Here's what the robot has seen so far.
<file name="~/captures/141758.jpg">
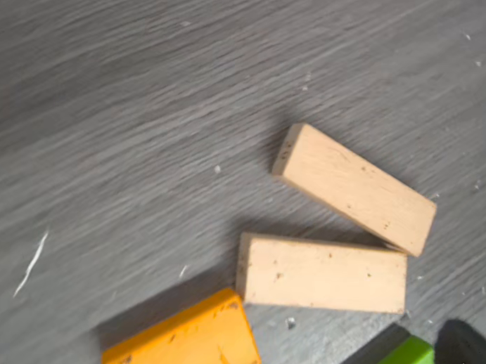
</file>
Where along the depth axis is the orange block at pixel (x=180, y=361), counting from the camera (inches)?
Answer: 7.8
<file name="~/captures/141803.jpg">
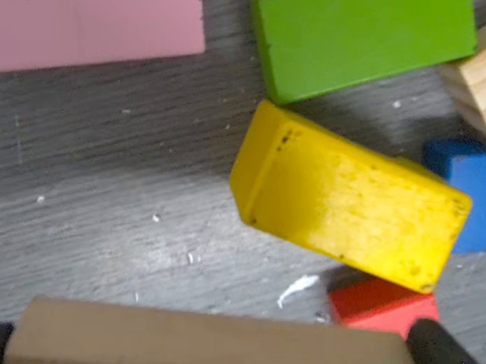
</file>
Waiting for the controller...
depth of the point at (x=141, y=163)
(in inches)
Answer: 5.7
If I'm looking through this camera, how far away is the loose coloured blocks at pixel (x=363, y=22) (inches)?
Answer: 5.0
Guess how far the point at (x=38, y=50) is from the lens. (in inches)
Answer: 4.6
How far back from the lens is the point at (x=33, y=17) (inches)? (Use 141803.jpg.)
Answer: 4.5
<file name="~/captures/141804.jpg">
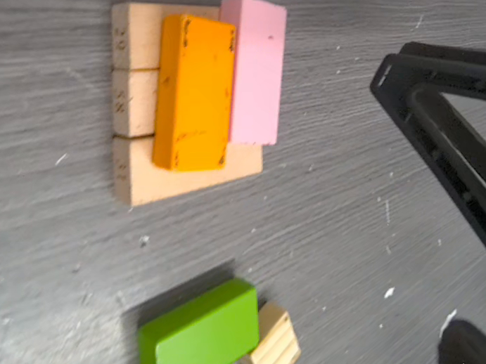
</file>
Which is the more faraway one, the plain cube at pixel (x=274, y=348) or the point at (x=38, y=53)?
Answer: plain cube at pixel (x=274, y=348)
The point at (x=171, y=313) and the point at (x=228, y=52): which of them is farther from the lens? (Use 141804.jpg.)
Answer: point at (x=171, y=313)
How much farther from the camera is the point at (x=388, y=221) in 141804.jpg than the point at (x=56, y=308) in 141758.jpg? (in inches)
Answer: 6.6
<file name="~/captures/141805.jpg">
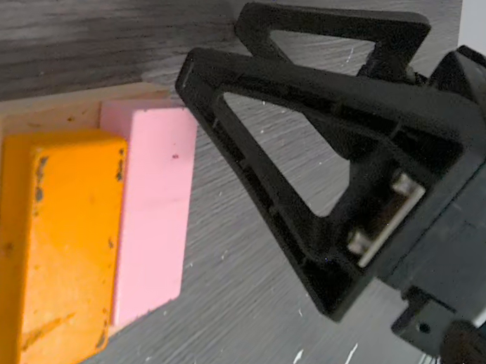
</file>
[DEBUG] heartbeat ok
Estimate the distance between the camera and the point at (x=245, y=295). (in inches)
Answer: 10.5
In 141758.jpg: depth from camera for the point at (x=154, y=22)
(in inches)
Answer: 7.8
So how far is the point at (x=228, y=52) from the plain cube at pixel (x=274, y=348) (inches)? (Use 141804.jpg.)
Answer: 5.9
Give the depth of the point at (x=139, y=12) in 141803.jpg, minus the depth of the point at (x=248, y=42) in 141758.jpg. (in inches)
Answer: -3.8
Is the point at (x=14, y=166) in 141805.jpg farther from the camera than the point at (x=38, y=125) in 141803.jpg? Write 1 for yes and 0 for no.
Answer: 0
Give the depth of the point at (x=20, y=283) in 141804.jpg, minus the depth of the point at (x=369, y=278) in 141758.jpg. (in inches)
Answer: -1.8
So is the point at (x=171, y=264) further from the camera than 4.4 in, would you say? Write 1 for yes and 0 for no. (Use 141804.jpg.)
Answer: 1
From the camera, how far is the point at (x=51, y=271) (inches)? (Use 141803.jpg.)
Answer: 6.0
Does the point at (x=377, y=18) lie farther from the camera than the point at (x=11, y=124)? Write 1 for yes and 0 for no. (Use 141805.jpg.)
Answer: 1
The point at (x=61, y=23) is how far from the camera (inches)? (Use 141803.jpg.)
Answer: 4.5
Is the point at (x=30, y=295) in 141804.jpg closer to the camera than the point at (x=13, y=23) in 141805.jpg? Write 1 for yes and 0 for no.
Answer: 0
